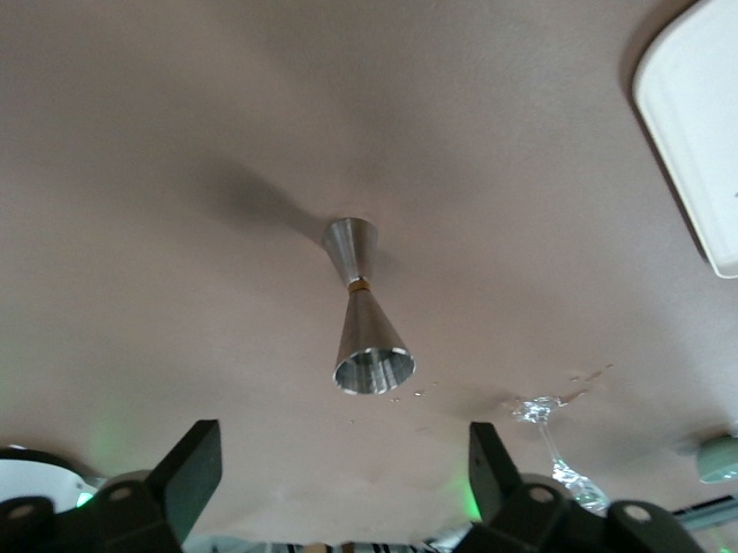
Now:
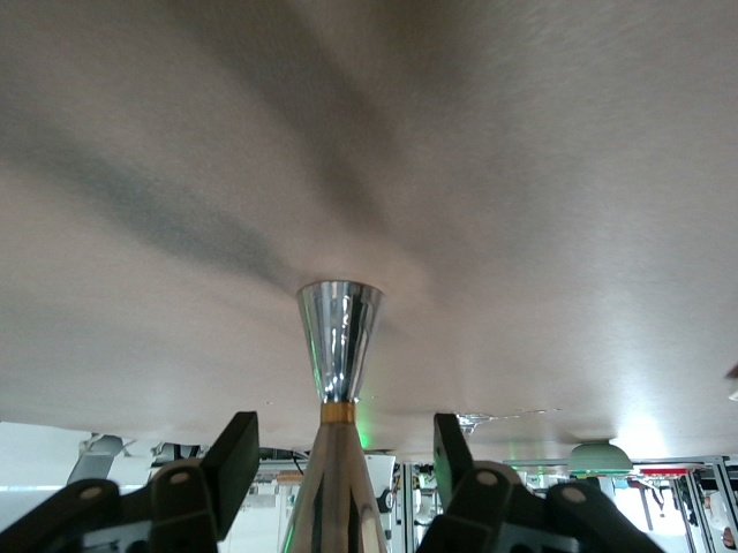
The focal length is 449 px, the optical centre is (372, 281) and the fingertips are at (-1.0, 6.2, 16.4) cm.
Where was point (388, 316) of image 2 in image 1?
[388, 251]
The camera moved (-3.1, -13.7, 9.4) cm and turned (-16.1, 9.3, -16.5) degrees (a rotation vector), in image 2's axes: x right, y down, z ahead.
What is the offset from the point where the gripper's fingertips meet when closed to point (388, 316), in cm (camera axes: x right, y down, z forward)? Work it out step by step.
In image 1: (388, 251)
Lens distortion: small
Corrected for the turn = (388, 251) rotated by (16.1, -9.3, 16.5) degrees = (342, 115)
Parallax in y = 115 - 316 = -201 px
Pixels from centre = 115 - 281 = -166 px
Depth = (focal length * move down - pixels from centre * move ahead) / parallax = (449 * (-13.7) - (-166) * 9.4) / (-201) = (-6151.3 - (-1560.4)) / (-201) = -4590.9 / (-201) = 22.8 cm
Right of the camera = (x - centre x) * depth / focal length = (388 - 372) * 22.8 / 449 = 0.8 cm
Down from the camera = (y - centre y) * depth / focal length = (316 - 281) * 22.8 / 449 = 1.8 cm
From the fingertips = (right, down, depth) - fingertips = (0.8, 1.8, 22.8) - (-1.0, 6.2, 16.4) = (1.8, -4.4, 6.4) cm
Between the fingers? no
